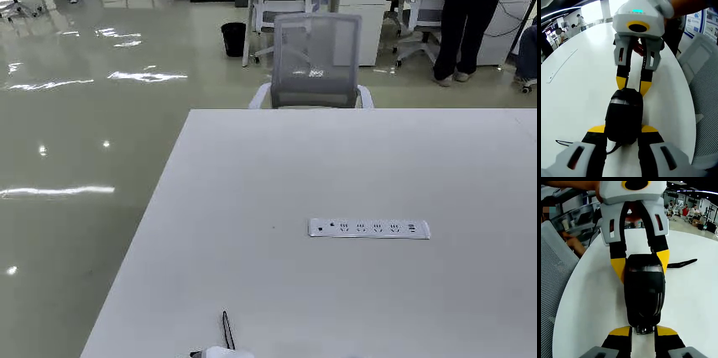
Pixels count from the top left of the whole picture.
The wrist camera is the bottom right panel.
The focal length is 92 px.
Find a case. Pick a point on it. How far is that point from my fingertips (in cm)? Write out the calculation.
Where the fingertips would meet: at (646, 324), depth ≈ 12.5 cm
Case: at (643, 293), depth ≈ 8.8 cm
Forward = object depth − fingertip depth = 8.8 − 12.5 = -3.7 cm
Right of the fingertips ≈ -0.4 cm
Down from the fingertips ≈ -5.2 cm
Total distance = √(forward² + right² + down²) = √((-3.7)² + (-0.4)² + (-5.2)²) = 6.4 cm
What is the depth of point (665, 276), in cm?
19.7
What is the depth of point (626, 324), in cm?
13.3
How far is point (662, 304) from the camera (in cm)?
9.5
